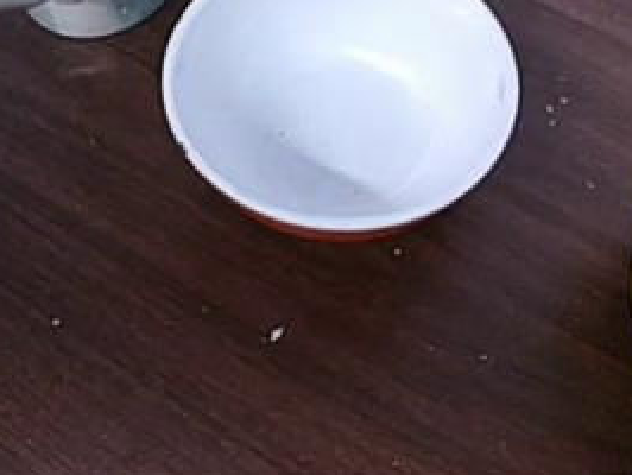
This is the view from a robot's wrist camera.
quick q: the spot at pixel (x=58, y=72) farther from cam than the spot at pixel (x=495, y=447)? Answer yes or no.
Yes.
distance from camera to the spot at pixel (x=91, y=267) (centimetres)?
About 28.8 cm.
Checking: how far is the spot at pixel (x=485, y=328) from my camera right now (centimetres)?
Somewhere near 28.1 cm.
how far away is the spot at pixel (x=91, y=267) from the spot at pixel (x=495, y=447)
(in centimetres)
It comes to 15.7 cm.
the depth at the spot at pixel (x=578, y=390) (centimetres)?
Roughly 27.2 cm.
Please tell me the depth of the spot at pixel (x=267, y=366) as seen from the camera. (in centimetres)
Approximately 27.4 cm.
